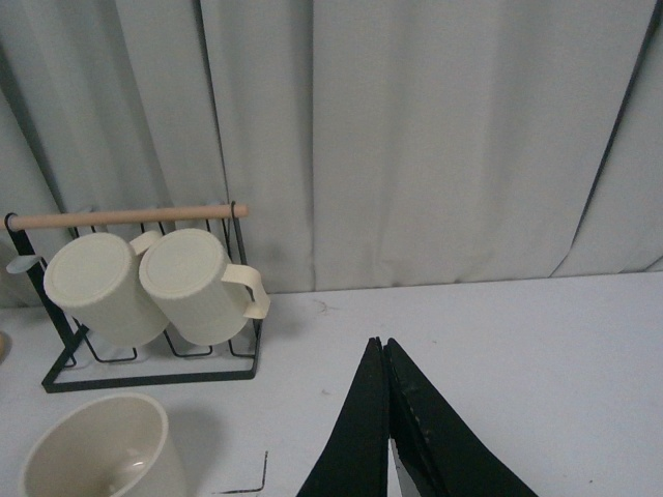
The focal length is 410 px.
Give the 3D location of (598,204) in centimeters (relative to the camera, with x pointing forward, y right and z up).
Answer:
(50.1, 32.6, 6.0)

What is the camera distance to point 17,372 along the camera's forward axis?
47.3cm

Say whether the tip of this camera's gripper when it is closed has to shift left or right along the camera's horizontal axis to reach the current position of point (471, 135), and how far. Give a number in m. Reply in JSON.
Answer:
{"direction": "right", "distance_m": 0.143}

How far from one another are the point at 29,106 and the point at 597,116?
0.585 metres

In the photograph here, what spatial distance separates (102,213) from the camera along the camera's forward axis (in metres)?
0.409

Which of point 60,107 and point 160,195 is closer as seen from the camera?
point 60,107

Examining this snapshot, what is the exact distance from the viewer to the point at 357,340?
0.502 m

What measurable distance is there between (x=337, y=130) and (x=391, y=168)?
7.6 cm

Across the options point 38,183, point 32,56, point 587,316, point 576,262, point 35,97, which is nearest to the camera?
point 32,56

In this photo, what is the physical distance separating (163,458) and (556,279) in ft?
1.824

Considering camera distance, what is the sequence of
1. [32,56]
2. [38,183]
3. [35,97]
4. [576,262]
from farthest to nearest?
[576,262]
[38,183]
[35,97]
[32,56]

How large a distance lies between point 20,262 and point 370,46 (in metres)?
0.372

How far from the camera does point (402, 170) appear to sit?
461mm

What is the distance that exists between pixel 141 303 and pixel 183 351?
0.398 ft

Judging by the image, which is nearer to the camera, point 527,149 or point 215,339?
point 215,339

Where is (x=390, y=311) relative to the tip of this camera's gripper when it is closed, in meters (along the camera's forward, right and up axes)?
(0.448, 0.069, -0.054)

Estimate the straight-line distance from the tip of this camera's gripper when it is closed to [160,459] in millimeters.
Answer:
248

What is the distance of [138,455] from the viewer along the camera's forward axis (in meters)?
0.365

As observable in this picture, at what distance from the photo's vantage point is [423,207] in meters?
0.495

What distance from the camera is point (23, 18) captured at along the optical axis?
35.8 centimetres

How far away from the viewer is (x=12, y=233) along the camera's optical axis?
0.403 meters

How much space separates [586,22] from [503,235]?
0.244 meters

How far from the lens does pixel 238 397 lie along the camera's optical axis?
433 mm

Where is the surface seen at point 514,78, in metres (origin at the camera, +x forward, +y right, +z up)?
(0.409, 0.182, 0.176)

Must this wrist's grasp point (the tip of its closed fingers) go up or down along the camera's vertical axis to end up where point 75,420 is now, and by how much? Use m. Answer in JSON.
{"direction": "down", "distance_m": 0.106}

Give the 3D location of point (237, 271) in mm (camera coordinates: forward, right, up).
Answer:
(362, -83, -16)

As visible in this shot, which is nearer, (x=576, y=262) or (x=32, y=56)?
(x=32, y=56)
